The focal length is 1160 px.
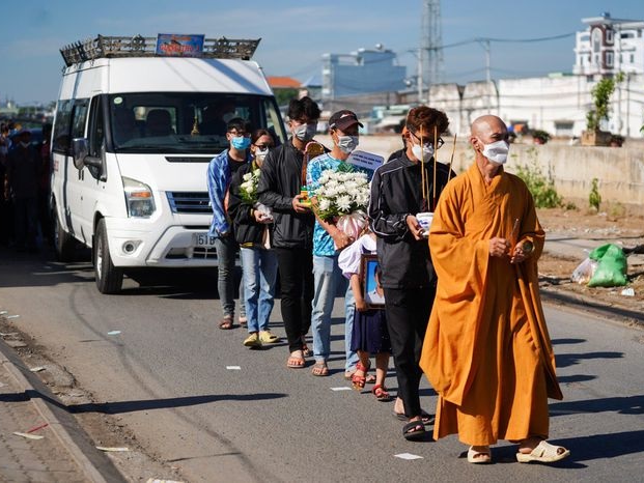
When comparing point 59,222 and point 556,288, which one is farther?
point 59,222

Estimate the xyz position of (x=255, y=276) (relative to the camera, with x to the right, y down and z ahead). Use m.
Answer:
(-0.59, 0.31, 10.31)

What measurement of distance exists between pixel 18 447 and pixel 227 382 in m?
2.49

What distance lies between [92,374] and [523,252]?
4.34m

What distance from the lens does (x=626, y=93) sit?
2589 inches

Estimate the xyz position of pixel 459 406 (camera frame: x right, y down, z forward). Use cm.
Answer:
(74, 89, 624)

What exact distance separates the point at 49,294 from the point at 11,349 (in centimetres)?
386

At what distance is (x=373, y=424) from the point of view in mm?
7473

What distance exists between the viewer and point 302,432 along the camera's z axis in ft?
23.9

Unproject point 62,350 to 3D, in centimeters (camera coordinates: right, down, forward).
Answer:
(-229, 97, 1033)

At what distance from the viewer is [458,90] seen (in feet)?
256

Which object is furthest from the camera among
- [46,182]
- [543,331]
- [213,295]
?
[46,182]

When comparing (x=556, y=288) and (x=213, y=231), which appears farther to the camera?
(x=556, y=288)

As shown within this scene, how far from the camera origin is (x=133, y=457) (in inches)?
266

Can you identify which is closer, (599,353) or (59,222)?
(599,353)

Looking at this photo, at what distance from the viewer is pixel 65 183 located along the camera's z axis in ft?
53.0

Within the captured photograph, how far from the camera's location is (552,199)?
24.2 m

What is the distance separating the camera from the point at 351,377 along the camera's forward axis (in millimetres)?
8826

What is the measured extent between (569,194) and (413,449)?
58.2 ft

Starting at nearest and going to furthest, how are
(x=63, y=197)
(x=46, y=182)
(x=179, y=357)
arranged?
(x=179, y=357) → (x=63, y=197) → (x=46, y=182)

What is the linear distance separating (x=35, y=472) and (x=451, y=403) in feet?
7.38

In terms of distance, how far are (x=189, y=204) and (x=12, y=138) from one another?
710 centimetres

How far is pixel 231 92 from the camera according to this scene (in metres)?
14.0
